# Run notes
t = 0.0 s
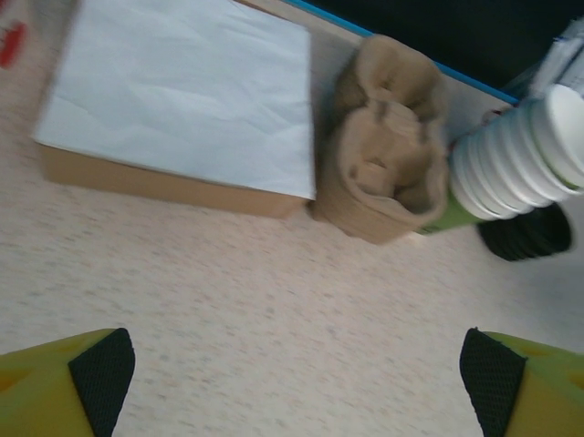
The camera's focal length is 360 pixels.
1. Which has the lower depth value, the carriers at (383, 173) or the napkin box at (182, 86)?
napkin box
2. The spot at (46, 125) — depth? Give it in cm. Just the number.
22.8
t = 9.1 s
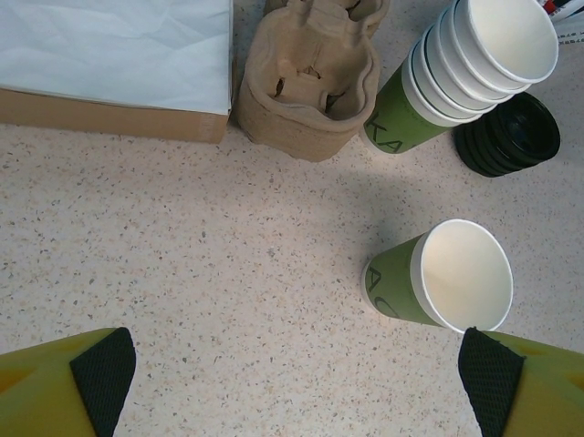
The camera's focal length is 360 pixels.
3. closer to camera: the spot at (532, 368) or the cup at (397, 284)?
spot at (532, 368)
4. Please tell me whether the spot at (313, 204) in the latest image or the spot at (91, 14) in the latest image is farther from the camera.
spot at (313, 204) in the latest image
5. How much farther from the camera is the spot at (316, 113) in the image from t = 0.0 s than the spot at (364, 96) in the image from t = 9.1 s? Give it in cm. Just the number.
14.3
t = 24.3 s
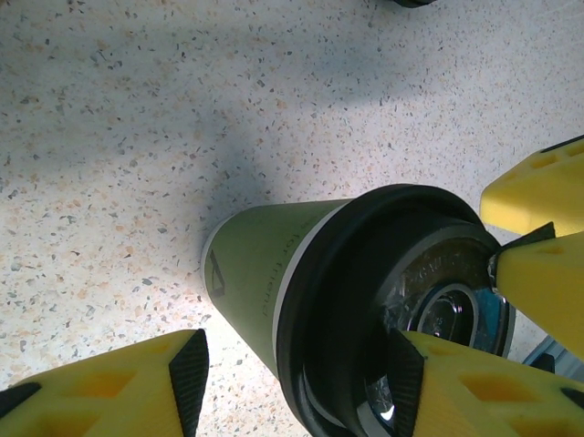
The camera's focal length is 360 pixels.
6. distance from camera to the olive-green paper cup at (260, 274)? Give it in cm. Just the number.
11.4
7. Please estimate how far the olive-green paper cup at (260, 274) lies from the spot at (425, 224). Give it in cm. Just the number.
5.2
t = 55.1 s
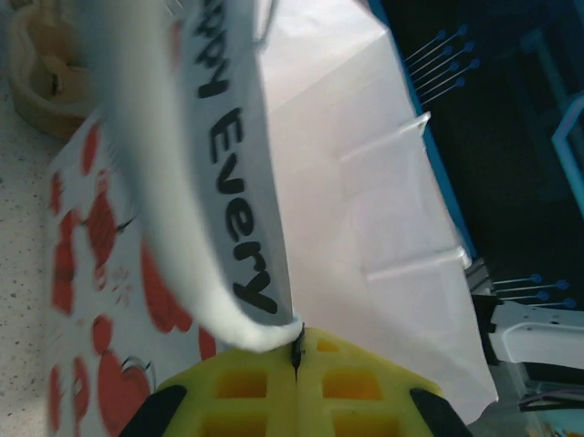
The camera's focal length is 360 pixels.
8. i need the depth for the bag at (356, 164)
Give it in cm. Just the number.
23.4
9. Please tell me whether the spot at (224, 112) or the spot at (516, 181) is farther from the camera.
spot at (516, 181)
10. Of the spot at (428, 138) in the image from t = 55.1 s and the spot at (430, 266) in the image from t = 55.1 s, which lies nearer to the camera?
spot at (430, 266) in the image from t = 55.1 s
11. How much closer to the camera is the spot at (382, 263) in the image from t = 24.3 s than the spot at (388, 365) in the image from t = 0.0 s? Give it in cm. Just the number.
26.1
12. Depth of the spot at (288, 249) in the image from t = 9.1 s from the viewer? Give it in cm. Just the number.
33.9
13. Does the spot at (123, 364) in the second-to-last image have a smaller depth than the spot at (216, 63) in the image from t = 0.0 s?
Yes
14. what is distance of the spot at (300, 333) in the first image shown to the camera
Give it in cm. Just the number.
32.2
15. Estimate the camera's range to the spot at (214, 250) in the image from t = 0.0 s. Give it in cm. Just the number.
31.3
